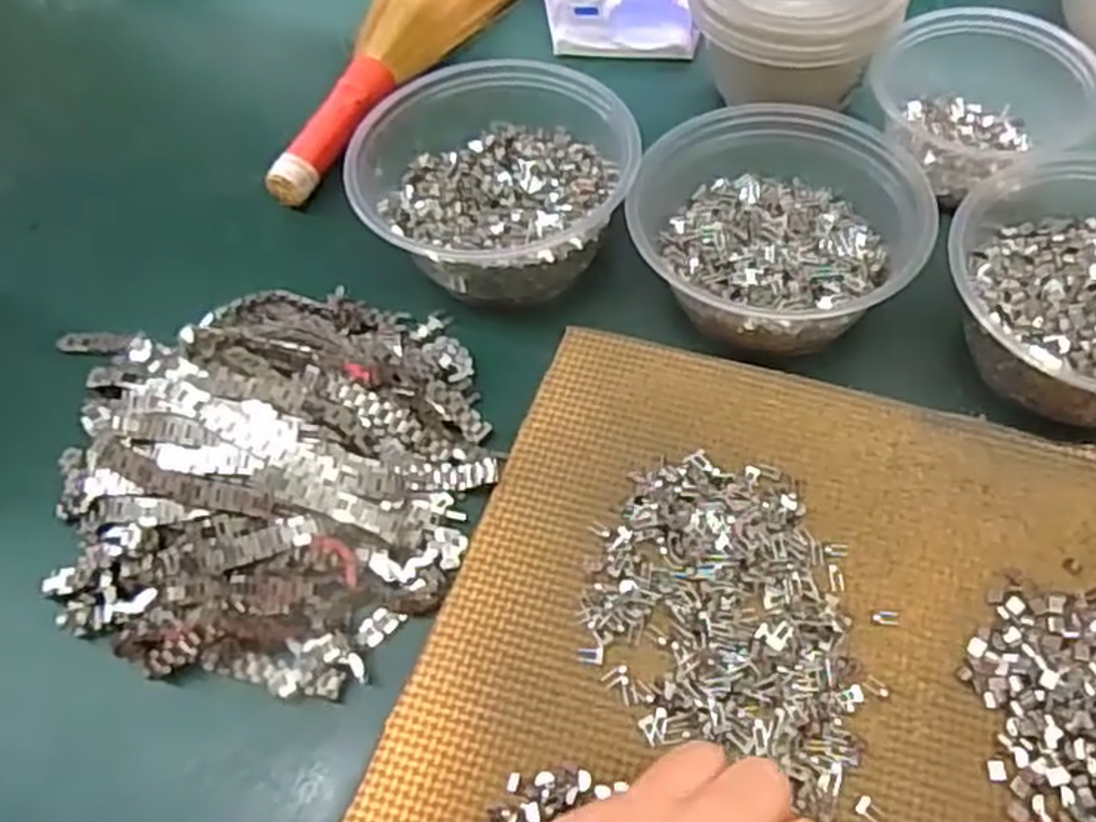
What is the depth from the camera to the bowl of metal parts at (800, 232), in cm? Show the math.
Edges: (626, 222), (939, 224)
Physical size across the line of sight: about 14.9 cm
Size in the image = sqrt((939 - 626)^2 + (224 - 222)^2) = 313 px
Focal length: about 890 px
Depth = focal length * physical size / size in the image = 890 * 14.9 / 313 = 42.4 cm
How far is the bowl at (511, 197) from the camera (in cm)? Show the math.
Edges: (342, 167), (639, 167)
Physical size across the line of sight: about 14.8 cm
Size in the image = 639 - 342 = 297 px
Depth = focal length * physical size / size in the image = 890 * 14.8 / 297 = 44.4 cm
